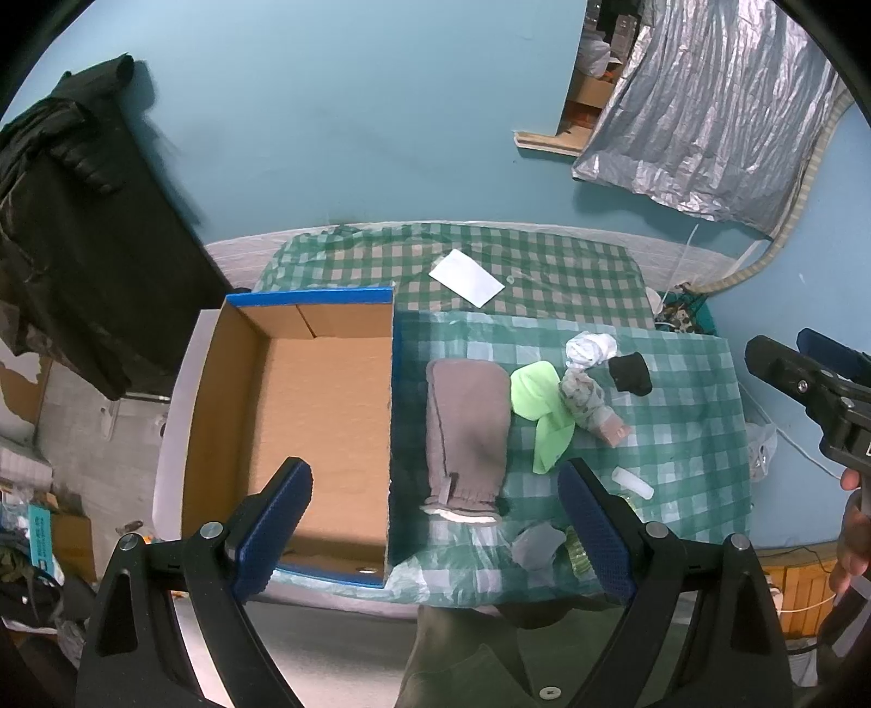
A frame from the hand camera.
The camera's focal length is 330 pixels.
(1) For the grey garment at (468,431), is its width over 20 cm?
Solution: Nope
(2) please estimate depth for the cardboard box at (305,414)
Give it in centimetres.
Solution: About 40.8 cm from the camera.
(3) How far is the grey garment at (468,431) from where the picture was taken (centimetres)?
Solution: That's 36.8 cm.
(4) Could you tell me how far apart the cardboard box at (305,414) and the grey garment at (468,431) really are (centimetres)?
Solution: Around 20.9 cm.
